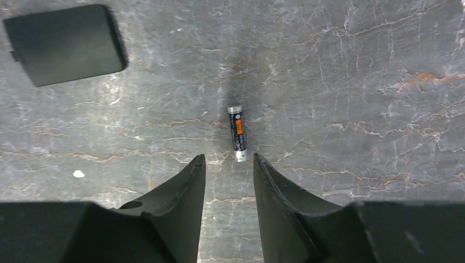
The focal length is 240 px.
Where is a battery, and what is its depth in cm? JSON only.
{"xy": [234, 109], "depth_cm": 15.7}
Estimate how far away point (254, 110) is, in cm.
16.8
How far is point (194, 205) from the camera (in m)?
0.098
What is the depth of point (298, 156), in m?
0.185
